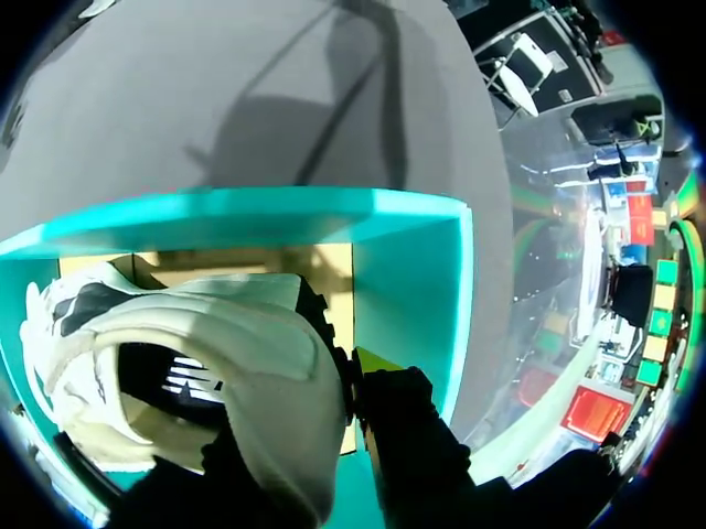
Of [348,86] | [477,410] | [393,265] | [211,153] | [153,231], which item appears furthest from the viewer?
[477,410]

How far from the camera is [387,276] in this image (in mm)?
154

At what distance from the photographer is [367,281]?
0.185m

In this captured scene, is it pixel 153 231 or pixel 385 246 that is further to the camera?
pixel 385 246

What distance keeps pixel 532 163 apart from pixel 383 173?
223.8 centimetres

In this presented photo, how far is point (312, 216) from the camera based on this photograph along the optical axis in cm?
7.8

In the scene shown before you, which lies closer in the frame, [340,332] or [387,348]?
[387,348]

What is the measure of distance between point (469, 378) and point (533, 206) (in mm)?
1951

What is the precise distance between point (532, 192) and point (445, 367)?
2.181 metres

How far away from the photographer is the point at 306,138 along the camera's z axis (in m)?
0.201

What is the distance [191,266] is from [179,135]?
132mm

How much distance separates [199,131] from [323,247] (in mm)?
172

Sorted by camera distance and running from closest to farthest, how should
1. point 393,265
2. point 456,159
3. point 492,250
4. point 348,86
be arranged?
point 393,265, point 348,86, point 456,159, point 492,250

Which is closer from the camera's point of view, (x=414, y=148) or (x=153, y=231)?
(x=153, y=231)

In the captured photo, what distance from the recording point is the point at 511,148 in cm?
135.4

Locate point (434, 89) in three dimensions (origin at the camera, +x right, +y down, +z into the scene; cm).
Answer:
(12.5, -24.4, 24.3)

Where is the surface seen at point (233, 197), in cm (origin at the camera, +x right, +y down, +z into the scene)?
(-3.3, -1.9, 6.2)

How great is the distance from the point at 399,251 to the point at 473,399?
14.00 inches

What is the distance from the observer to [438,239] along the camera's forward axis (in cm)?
10.3

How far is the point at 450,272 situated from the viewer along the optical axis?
9.6 cm

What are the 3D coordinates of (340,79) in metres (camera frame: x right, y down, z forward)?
(-0.005, -0.208, 0.204)

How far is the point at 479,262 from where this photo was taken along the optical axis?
27.9cm

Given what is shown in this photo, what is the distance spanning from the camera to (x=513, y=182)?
135.8 centimetres
